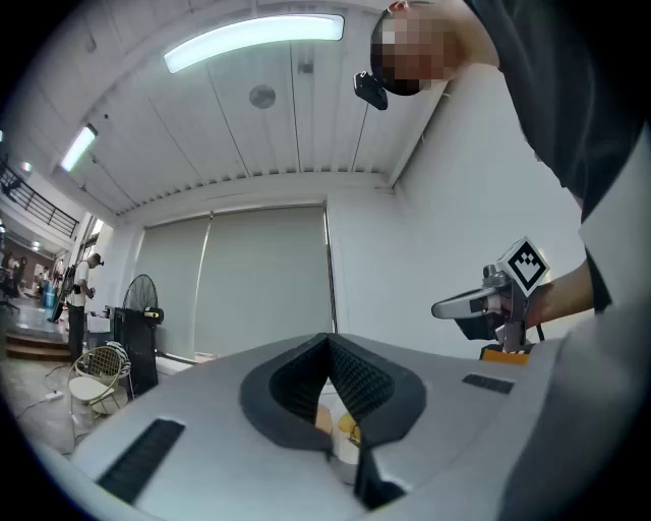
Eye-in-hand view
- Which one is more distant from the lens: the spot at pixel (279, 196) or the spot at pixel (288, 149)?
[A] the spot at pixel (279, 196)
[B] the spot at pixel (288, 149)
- [A]
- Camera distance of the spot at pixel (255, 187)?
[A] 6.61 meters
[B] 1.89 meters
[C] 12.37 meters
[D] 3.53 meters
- [B]
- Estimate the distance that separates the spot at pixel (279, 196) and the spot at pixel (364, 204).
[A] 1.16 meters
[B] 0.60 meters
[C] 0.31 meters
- [A]
